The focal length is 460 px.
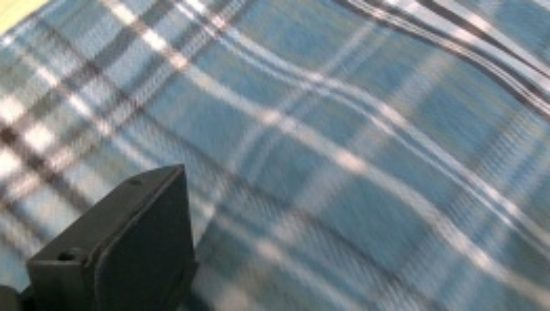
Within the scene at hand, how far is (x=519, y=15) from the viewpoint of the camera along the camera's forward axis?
13.6 centimetres

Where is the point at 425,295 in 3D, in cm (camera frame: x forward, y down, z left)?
(9.3, 3.0, -3.2)

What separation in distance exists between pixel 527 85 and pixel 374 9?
47 mm

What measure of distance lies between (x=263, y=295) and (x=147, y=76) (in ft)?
0.215

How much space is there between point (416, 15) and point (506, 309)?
8.1 centimetres

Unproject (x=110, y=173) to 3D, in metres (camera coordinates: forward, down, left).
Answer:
(0.114, 0.004, 0.039)

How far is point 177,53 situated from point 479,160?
84 mm

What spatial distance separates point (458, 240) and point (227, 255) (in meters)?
0.051

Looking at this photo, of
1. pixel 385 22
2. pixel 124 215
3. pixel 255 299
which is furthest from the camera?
pixel 385 22

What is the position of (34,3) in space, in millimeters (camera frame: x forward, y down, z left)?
(211, -65, 102)

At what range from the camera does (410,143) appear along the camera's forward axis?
10.7 centimetres

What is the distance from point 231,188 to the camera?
107 mm

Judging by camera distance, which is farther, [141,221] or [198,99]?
[198,99]

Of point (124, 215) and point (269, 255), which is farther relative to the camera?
point (269, 255)

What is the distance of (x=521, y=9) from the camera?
0.138 m

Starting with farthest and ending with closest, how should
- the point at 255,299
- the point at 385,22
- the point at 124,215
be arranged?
the point at 385,22 → the point at 255,299 → the point at 124,215

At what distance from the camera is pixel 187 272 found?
0.293 feet

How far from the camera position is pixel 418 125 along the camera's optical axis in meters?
0.110

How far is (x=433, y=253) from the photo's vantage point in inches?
3.79

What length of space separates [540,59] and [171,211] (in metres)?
0.111

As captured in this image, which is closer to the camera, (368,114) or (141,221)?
(141,221)

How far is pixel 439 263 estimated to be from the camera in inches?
3.75

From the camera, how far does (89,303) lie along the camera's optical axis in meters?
0.064
